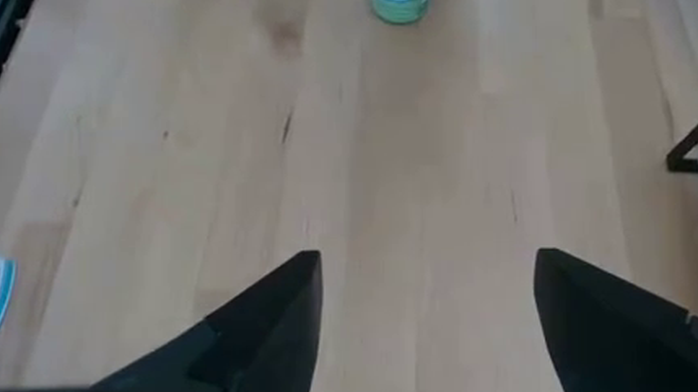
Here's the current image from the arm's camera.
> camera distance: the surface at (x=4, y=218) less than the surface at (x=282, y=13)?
Yes.
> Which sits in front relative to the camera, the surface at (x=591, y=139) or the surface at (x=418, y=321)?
The nearer one is the surface at (x=418, y=321).
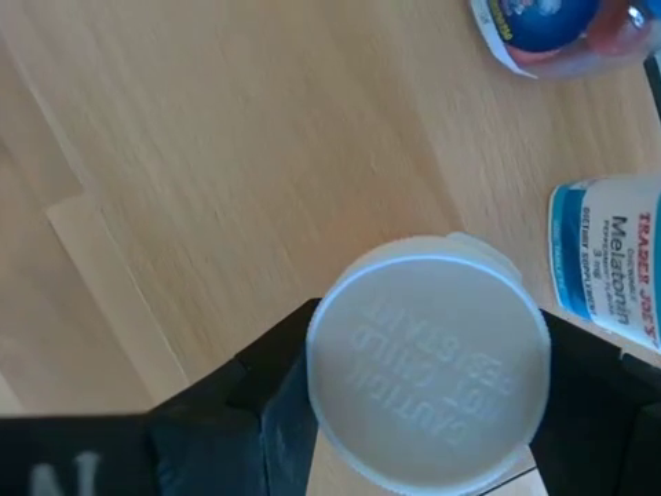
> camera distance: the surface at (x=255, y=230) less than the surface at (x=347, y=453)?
No.
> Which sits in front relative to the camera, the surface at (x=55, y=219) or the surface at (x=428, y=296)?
The nearer one is the surface at (x=428, y=296).
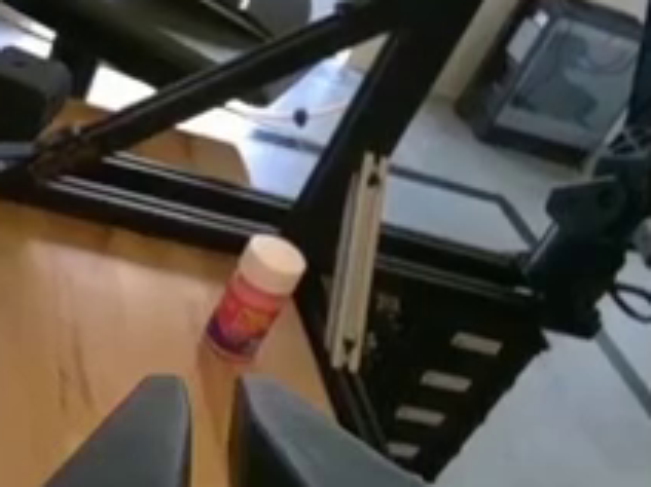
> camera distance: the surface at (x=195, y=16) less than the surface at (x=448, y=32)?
No.
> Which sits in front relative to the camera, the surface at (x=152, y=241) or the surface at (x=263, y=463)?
The nearer one is the surface at (x=263, y=463).
